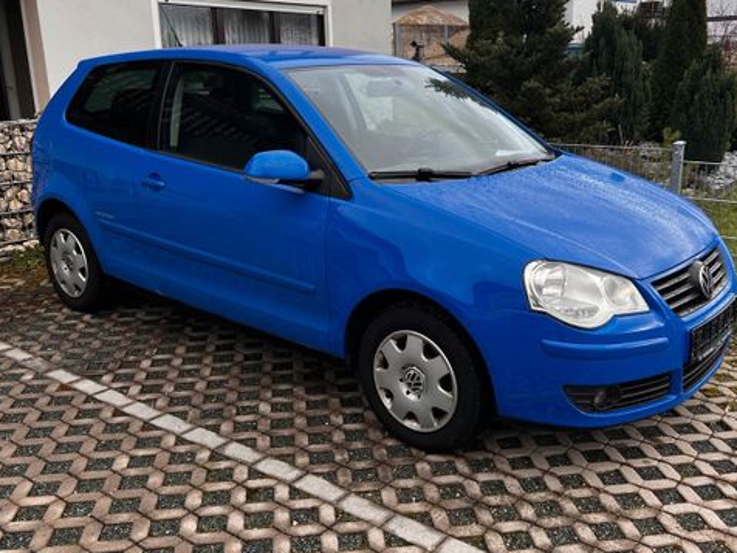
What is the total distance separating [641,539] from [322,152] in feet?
7.19

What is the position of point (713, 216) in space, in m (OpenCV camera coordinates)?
(2.43, -0.43, 5.33)

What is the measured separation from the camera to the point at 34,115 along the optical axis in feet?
30.9

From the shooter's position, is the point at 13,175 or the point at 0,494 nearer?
the point at 0,494

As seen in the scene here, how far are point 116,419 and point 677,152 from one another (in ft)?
13.3

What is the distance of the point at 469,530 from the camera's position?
9.88ft

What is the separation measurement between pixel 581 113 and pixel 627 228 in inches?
235

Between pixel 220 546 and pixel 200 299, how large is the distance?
1.79 meters

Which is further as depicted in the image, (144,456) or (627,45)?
(627,45)

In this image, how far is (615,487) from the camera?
3282 mm

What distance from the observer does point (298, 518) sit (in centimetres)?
311

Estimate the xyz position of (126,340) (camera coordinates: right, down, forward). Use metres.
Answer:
(-1.55, 0.41, 5.05)

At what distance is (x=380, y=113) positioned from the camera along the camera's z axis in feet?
13.4

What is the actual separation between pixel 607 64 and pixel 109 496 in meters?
9.44

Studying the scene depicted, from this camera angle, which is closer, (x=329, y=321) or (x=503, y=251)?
(x=503, y=251)

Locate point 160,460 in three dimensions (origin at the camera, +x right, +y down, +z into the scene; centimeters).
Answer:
(-95, 84, 358)

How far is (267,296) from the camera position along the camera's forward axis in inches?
159

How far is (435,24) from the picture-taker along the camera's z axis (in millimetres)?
24415

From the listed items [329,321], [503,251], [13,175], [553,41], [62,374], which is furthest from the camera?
[553,41]

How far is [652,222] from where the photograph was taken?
355 centimetres

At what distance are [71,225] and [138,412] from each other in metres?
1.81

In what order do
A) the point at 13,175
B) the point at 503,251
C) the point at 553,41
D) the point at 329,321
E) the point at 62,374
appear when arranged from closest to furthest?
the point at 503,251 → the point at 329,321 → the point at 62,374 → the point at 13,175 → the point at 553,41

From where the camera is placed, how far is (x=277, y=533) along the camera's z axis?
3.02m
